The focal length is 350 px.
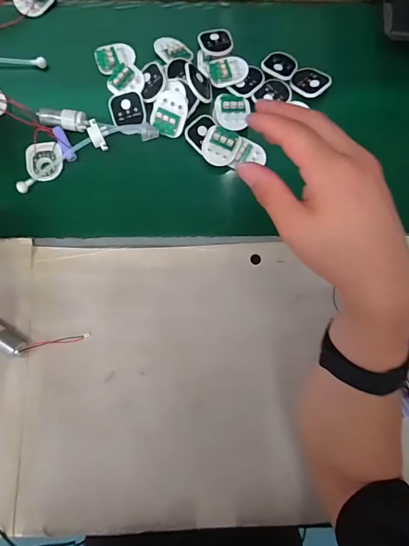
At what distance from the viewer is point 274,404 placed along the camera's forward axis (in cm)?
42.2

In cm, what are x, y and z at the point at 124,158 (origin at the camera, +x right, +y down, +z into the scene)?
(-11.4, -16.4, 50.2)

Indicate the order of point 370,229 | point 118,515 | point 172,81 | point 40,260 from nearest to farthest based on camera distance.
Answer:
point 370,229, point 118,515, point 40,260, point 172,81

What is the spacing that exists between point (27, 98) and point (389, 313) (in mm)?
553

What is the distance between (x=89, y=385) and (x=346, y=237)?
1.137ft

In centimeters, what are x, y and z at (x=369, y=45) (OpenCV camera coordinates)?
(28.6, -39.3, 60.8)

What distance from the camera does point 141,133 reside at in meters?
0.496

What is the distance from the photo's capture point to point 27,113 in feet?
1.633

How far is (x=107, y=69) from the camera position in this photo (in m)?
0.531

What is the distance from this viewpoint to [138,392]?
16.79 inches

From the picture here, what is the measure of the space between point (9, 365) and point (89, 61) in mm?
462

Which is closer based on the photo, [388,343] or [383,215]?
[383,215]

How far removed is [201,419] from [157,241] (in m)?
0.229

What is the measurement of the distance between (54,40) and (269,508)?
718 millimetres

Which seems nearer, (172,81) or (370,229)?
(370,229)

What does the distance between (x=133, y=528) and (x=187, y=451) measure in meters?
0.097

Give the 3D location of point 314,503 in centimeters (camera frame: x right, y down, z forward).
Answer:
(12.3, 25.7, 39.3)

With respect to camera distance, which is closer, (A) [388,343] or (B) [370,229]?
(B) [370,229]

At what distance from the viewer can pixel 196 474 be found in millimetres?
412

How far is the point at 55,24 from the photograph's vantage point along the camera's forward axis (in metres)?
0.556

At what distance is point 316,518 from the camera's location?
1.277 feet

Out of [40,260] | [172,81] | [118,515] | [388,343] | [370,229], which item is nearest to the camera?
[370,229]

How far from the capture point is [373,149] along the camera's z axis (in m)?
0.702
